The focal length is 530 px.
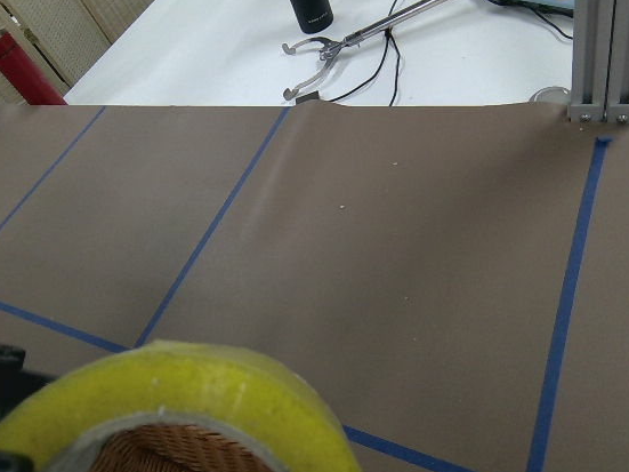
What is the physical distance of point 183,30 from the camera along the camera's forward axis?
1.297m

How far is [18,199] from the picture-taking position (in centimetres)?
85.3

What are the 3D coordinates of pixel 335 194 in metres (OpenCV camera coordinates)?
(0.024, -0.047, 0.610)

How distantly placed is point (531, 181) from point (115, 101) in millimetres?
964

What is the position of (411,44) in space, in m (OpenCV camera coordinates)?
(0.169, -0.334, 0.932)

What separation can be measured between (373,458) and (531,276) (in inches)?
8.15

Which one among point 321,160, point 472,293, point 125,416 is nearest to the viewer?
point 125,416

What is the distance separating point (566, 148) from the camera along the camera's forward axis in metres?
0.540

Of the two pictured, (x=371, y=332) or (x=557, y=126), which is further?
(x=557, y=126)

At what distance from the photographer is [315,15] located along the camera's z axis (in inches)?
41.35

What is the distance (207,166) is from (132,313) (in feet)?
0.773

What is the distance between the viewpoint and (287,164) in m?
0.675

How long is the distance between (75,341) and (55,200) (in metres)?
0.301

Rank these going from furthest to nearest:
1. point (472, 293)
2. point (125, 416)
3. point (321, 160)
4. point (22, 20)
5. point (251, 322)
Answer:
point (22, 20)
point (321, 160)
point (251, 322)
point (472, 293)
point (125, 416)

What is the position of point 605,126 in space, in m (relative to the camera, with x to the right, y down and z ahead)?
(0.290, -0.109, 0.536)

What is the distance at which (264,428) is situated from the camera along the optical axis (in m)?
0.126

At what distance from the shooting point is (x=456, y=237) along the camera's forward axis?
0.518 meters

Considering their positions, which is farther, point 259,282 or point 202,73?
point 202,73

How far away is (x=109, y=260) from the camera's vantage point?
67.6 centimetres

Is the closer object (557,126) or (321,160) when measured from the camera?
(557,126)

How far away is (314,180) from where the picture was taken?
0.639 metres

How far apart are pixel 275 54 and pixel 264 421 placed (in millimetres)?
1030

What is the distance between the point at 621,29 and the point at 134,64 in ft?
3.598
